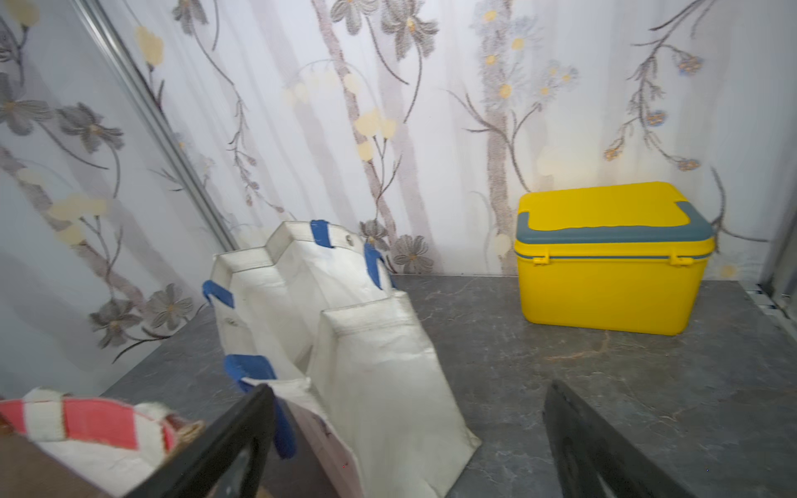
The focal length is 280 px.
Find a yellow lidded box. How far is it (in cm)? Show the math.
Pixel: (604, 280)
Edge pixels: (607, 329), (620, 185)
Size in pixels = sqrt((620 - 607)^2 + (329 - 185)^2) = 145 px
True size: about 20.1 cm
Depth = focal length * true size / size in pixels = 280 * 20.1 / 145 = 38.8 cm
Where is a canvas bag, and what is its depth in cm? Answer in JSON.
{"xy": [366, 345], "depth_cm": 24.2}
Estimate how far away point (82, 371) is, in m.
0.601
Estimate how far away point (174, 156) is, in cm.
75.3
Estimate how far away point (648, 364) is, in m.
0.366
